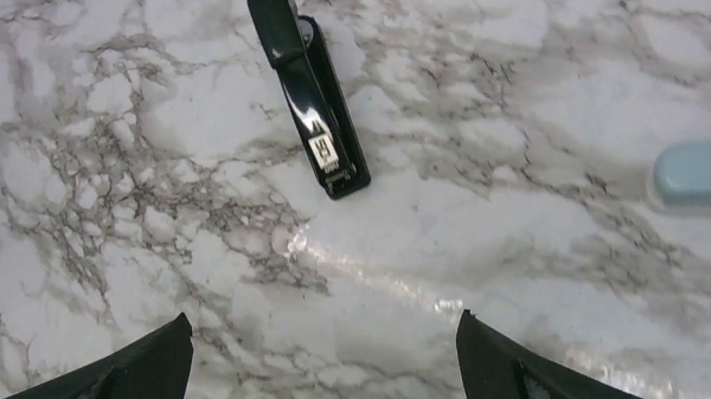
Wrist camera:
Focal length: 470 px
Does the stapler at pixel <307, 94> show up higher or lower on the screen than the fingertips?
The stapler at pixel <307, 94> is higher in the image.
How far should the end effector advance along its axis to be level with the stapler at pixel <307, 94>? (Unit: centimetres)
The stapler at pixel <307, 94>: 19.8 centimetres.
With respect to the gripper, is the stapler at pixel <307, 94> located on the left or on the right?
Easy: left.
